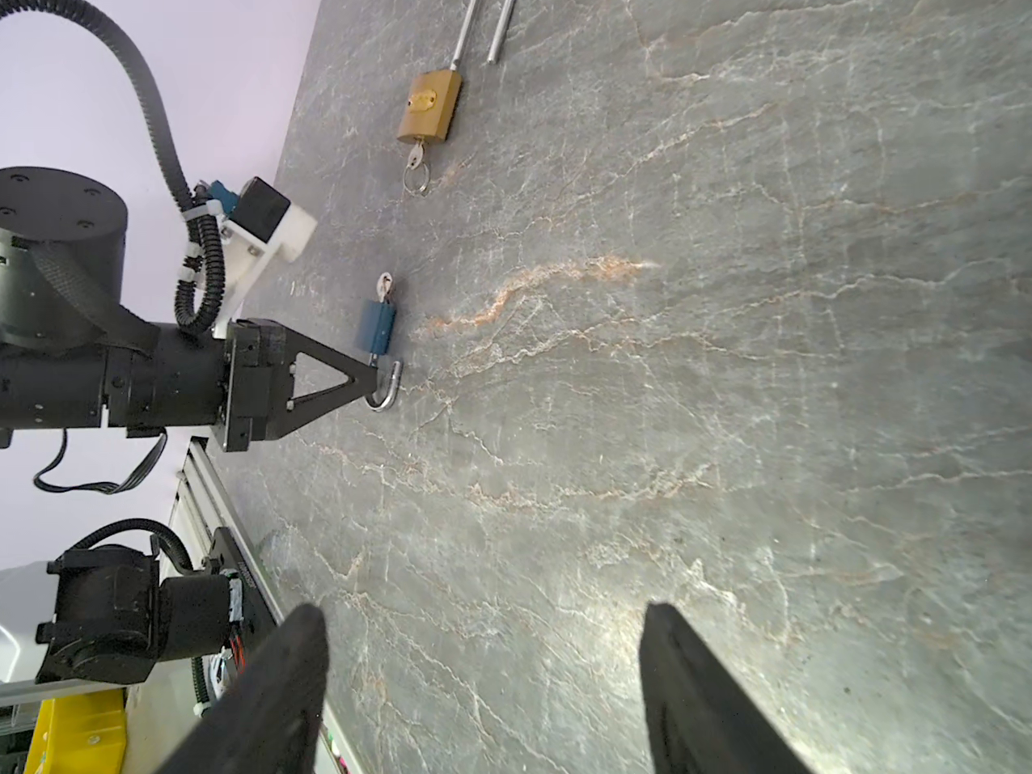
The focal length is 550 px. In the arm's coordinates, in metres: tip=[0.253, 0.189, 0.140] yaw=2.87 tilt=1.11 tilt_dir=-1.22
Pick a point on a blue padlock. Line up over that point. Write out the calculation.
Blue padlock: at (378, 327)
Spot straight below the gripper: (784, 586)
Offset right in the image ≈ -0.247 m
Offset up in the image ≈ 0.146 m
Image right, in the arm's axes = (cos(yaw), sin(yaw)) = (cos(2.87), sin(2.87)) = (-0.963, 0.268)
Image up, in the arm's axes = (-sin(yaw), cos(yaw)) = (-0.268, -0.963)
Move = offset right * image right + offset up * image up = -0.247 * (-0.963, 0.268) + 0.146 * (-0.268, -0.963) = (0.199, -0.207) m
New position = tip + move = (0.253, 0.189) + (0.199, -0.207) = (0.452, -0.018) m
Distance to move = sqrt(0.199^2 + (-0.207)^2) = 0.287 m
Already lined up (within 0.02 m)? 0.287 >= 0.02, so no
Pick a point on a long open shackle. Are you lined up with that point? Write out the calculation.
Long open shackle: at (495, 0)
Spot straight below the gripper: (784, 586)
Offset right in the image ≈ -0.127 m
Offset up in the image ≈ 0.339 m
Image right, in the arm's axes = (cos(yaw), sin(yaw)) = (cos(2.87), sin(2.87)) = (-0.963, 0.268)
Image up, in the arm's axes = (-sin(yaw), cos(yaw)) = (-0.268, -0.963)
Move = offset right * image right + offset up * image up = -0.127 * (-0.963, 0.268) + 0.339 * (-0.268, -0.963) = (0.031, -0.360) m
New position = tip + move = (0.253, 0.189) + (0.031, -0.360) = (0.284, -0.171) m
Distance to move = sqrt(0.031^2 + (-0.360)^2) = 0.361 m
Lined up (within 0.02 m)? 0.361 >= 0.02, so no
